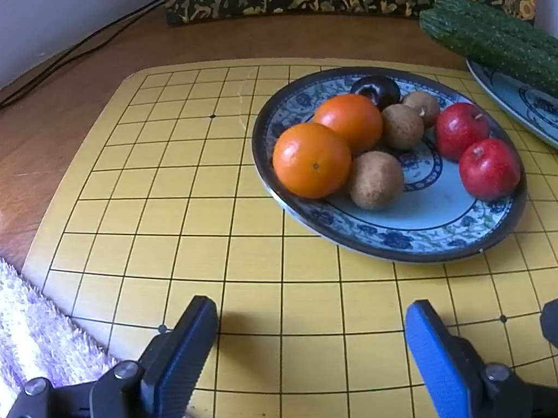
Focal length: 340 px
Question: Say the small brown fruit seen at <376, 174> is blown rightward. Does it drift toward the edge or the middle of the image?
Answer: the edge

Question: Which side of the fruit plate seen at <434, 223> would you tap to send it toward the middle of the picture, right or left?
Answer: right

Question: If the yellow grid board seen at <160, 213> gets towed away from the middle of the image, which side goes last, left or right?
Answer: right

